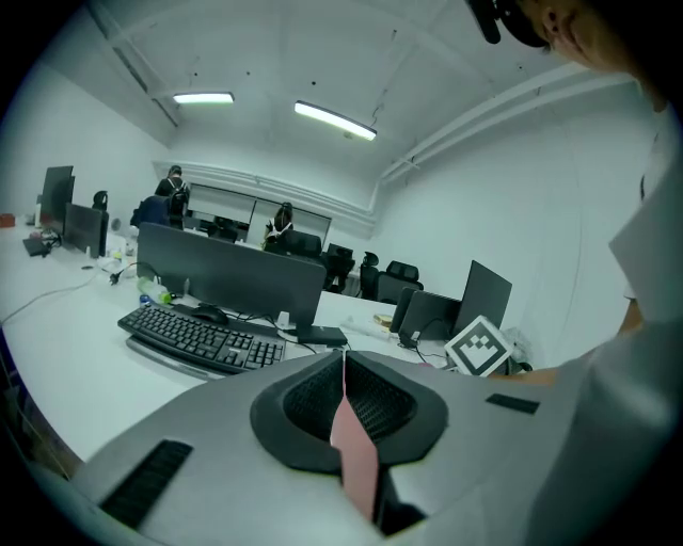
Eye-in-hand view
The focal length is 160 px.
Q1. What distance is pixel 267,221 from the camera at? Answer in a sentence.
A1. Measured from the camera, pixel 267,221 is 10.8 ft away.

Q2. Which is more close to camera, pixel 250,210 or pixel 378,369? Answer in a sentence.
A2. Measured from the camera, the closer of pixel 250,210 and pixel 378,369 is pixel 378,369.

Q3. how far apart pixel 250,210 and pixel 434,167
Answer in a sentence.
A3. Between pixel 250,210 and pixel 434,167, the distance is 12.1 ft.

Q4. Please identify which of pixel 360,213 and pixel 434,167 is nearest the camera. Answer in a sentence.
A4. Between pixel 360,213 and pixel 434,167, the lens is nearest to pixel 434,167.

